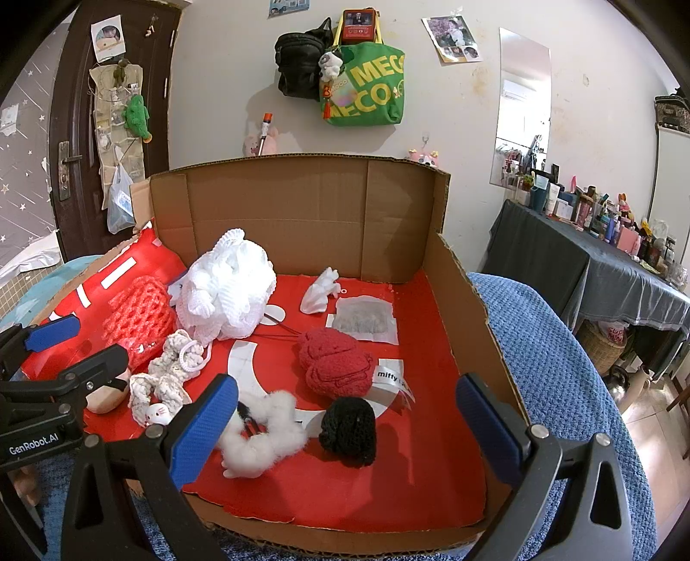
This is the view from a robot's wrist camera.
As the crow flies, the surface at (249, 456) to the surface at (482, 209) is 128 centimetres.
The surface at (383, 504) appears at a camera distance of 11 centimetres.
Measured from the camera, the farther of the surface at (482, 209) and the surface at (302, 517) is the surface at (482, 209).
The scene depth at the surface at (460, 251) is 120 centimetres.
